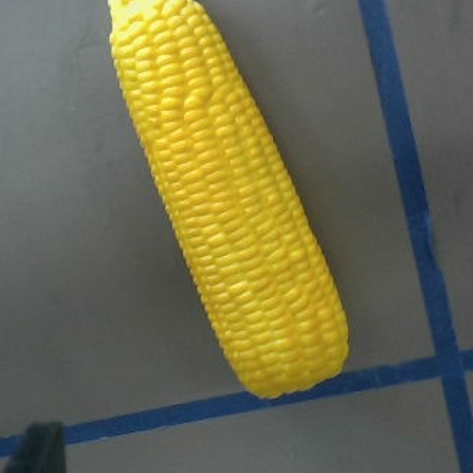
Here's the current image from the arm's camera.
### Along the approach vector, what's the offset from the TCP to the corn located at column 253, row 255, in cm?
7.6 centimetres

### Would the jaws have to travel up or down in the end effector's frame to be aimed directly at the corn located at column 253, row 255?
up

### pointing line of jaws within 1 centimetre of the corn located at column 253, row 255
no

